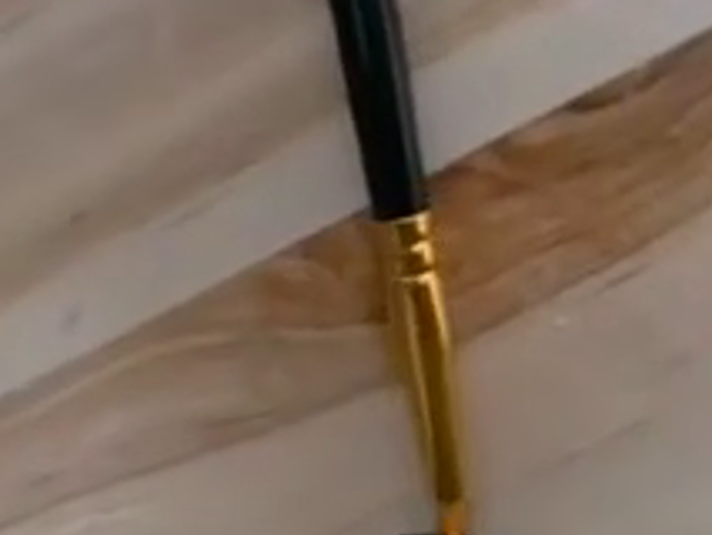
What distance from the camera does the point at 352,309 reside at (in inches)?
2.97

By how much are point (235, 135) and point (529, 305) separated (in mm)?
23

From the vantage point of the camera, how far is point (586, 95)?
0.232 feet

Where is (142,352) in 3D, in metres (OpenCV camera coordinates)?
(-0.015, 0.006, 0.077)

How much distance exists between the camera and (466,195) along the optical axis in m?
0.072

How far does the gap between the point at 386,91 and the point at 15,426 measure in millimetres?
37

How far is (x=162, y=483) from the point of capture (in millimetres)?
80

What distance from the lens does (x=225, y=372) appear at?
7.7 cm

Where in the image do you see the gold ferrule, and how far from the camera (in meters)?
(429, 433), 0.079 meters

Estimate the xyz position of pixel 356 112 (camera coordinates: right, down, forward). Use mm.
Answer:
(0, -10, 70)

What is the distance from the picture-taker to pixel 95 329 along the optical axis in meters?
0.076

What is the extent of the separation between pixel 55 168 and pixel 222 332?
0.016m

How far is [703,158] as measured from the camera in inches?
2.85

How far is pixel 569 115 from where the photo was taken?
0.071m
